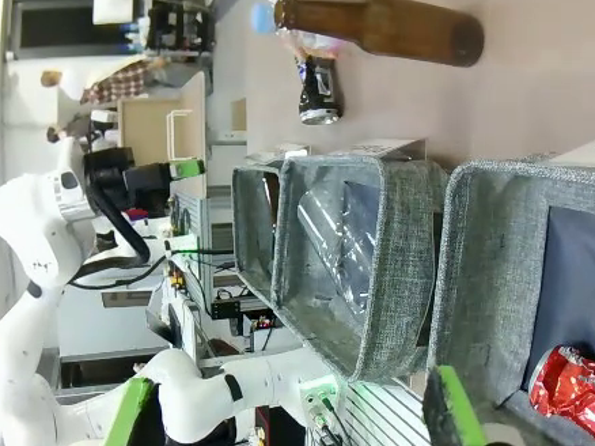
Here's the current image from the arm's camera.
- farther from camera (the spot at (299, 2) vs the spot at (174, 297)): The spot at (174, 297).
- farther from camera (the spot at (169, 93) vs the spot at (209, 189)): The spot at (169, 93).
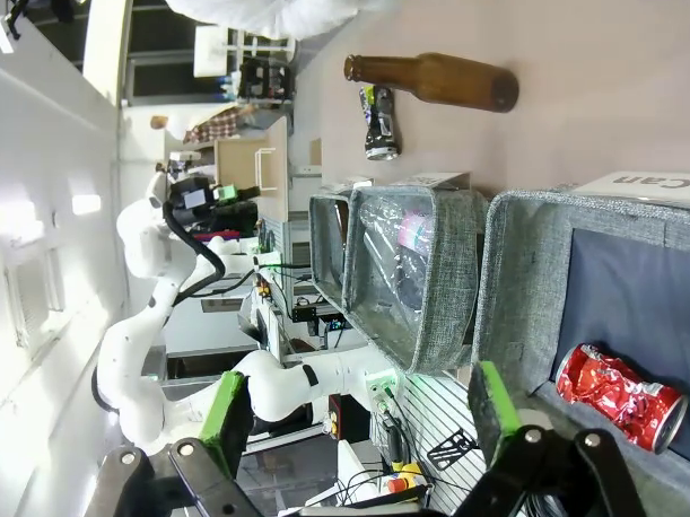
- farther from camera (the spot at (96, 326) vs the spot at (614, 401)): The spot at (96, 326).
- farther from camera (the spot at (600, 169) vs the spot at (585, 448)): The spot at (600, 169).
